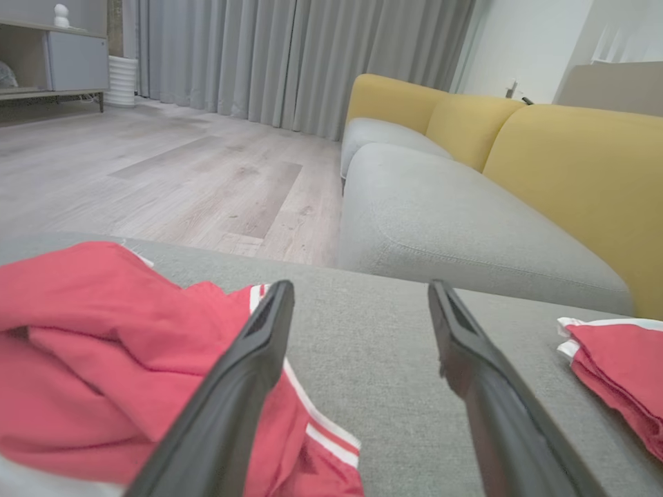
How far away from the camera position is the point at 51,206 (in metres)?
1.142

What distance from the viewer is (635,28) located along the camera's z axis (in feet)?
4.576

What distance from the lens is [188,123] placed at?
106.86 inches

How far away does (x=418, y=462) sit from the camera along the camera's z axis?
0.572 feet

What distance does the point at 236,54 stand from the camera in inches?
126.21

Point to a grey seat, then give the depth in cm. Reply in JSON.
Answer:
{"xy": [456, 228], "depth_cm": 62.9}

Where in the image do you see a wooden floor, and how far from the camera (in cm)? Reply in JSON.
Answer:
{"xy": [123, 165], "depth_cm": 160.9}

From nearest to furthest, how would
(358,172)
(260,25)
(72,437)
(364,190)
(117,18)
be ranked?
1. (72,437)
2. (364,190)
3. (358,172)
4. (117,18)
5. (260,25)

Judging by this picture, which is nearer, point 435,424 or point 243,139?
point 435,424

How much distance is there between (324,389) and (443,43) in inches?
144.70

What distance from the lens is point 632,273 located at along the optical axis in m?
0.666

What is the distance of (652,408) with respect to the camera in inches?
7.66

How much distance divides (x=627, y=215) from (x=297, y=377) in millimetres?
873

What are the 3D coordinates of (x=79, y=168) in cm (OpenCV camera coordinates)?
(-104.9, -33.5, 147.8)

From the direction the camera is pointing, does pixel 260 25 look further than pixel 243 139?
Yes

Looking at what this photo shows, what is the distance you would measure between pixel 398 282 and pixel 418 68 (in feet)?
11.222

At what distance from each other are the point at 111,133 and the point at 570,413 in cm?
243.5

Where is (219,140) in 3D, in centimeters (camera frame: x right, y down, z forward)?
(-76.2, -73.8, 240.6)

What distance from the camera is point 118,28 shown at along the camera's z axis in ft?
8.538
